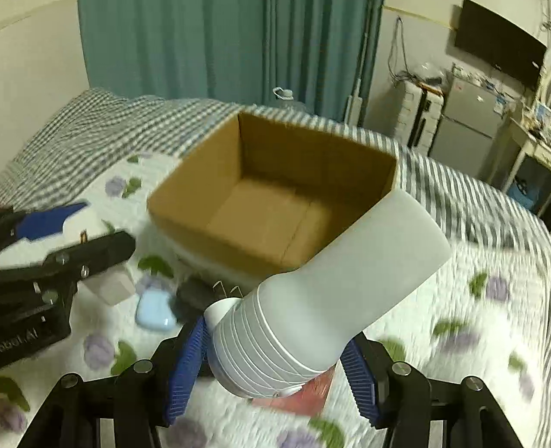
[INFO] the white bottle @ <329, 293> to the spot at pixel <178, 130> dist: 510 millimetres
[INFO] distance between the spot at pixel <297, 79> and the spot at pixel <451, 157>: 1374 millimetres
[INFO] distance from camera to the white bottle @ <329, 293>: 83 millimetres
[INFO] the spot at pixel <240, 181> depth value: 403 millimetres
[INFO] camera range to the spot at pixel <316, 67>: 1886 millimetres
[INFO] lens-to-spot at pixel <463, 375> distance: 174 millimetres
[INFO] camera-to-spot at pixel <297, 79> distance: 2024 millimetres
